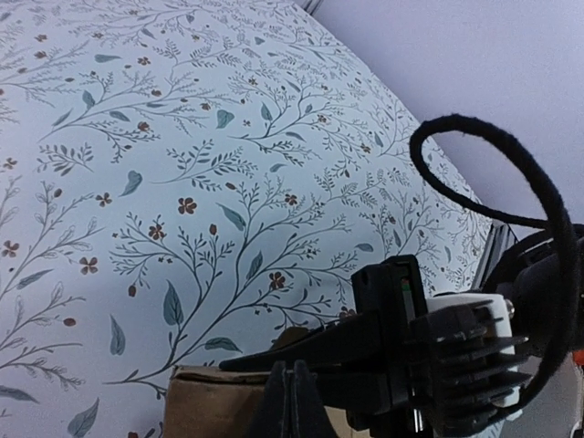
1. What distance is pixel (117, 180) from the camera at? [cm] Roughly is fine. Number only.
22
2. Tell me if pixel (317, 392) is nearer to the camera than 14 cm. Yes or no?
Yes
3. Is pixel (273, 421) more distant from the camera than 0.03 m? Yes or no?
Yes
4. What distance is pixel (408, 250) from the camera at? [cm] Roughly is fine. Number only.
36
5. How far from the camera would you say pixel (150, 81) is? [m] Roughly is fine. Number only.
0.30
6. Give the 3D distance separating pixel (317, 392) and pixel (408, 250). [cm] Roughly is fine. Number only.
32
